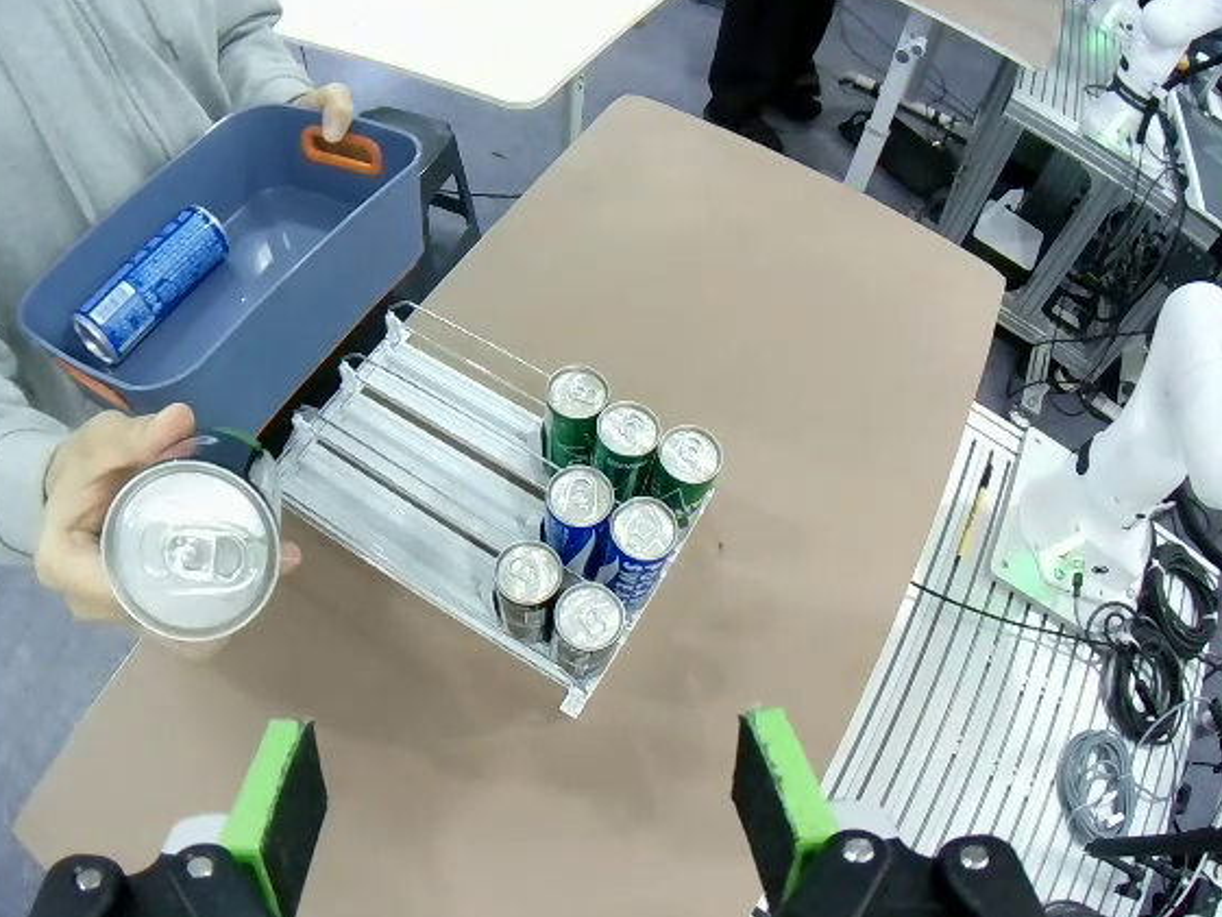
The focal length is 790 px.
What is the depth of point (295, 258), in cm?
65.6
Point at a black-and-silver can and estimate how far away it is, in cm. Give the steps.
Location: (530, 576)
Edges: (495, 592), (558, 592)
Size in pixels = 558 - 495 = 63 px
Actual size ≈ 4.7 cm
Distance = focal length · actual size / size in pixels = 790 · 4.7 / 63 = 58.9 cm
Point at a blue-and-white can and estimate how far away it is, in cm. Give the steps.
Location: (641, 543)
Edges: (608, 537), (664, 565)
Size in pixels = √((664 - 608)² + (565 - 537)²) = 63 px
Actual size ≈ 4.7 cm
Distance = focal length · actual size / size in pixels = 790 · 4.7 / 63 = 58.9 cm
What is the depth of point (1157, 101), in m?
1.102
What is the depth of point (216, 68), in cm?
63.3
